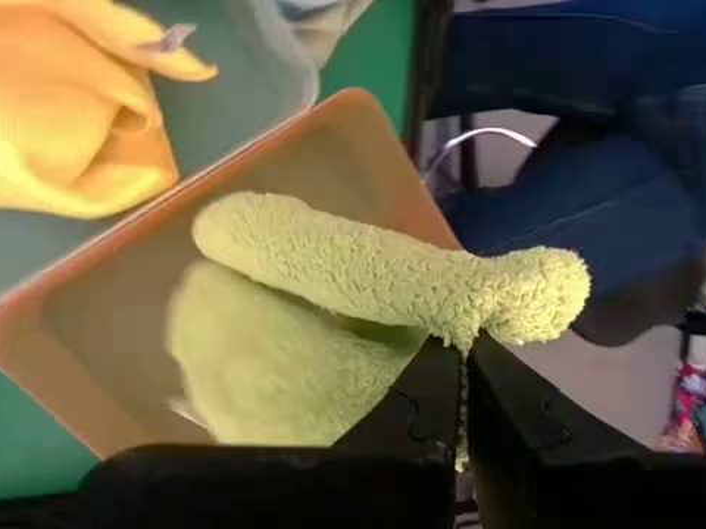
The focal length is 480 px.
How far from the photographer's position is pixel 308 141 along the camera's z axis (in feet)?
1.08

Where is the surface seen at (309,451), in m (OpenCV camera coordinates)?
(-0.003, 0.014, 0.036)

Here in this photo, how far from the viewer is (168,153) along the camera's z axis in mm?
301

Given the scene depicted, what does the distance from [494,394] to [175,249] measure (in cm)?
28.4

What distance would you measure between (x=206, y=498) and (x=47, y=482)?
36.5 cm

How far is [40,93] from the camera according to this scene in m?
0.24

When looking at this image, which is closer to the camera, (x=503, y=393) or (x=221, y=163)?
(x=503, y=393)

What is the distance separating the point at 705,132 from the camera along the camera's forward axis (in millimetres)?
451

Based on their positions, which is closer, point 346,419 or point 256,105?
point 346,419

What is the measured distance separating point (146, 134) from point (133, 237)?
0.204ft

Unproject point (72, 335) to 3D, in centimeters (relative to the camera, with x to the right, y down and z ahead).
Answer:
(-17.2, 4.4, 31.0)

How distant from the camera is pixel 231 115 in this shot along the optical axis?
1.129ft

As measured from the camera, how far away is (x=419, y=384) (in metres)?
0.07

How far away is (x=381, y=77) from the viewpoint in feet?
1.27

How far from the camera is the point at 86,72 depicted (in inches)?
9.35

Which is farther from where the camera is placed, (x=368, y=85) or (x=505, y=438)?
(x=368, y=85)

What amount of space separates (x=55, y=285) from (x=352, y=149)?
0.667ft
